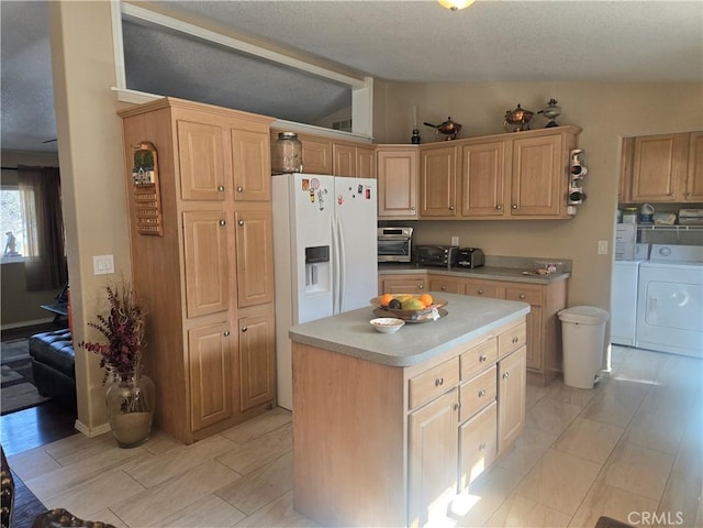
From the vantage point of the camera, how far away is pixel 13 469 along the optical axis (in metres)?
2.67

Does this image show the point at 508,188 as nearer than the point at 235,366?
No

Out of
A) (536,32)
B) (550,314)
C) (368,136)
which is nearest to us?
(536,32)

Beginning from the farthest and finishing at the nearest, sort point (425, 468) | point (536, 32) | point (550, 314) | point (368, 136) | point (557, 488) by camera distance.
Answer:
1. point (368, 136)
2. point (550, 314)
3. point (536, 32)
4. point (557, 488)
5. point (425, 468)

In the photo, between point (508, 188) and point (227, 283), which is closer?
point (227, 283)

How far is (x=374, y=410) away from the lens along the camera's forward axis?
1.89 m

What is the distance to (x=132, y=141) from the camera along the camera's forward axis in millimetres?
2979

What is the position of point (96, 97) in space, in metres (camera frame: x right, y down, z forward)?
(-1.60, -1.04, 2.89)

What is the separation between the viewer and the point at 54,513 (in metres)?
1.12

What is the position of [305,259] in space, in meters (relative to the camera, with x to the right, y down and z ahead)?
(-0.33, -0.04, 3.31)

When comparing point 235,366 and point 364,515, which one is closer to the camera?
point 364,515

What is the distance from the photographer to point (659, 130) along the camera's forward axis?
3705 mm

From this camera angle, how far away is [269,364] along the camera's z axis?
134 inches

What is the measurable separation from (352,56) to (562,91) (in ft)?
6.23

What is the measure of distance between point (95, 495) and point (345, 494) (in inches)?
54.1

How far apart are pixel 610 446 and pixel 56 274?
6.93 meters

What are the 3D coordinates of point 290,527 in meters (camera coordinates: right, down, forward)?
(-0.28, 1.22, 2.15)

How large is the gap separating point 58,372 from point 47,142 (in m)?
3.82

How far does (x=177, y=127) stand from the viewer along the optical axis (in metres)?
2.71

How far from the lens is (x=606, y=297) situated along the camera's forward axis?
406cm

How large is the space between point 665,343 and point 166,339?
4.71 m

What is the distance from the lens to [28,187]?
6.25 metres

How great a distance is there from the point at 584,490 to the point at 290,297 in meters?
2.11
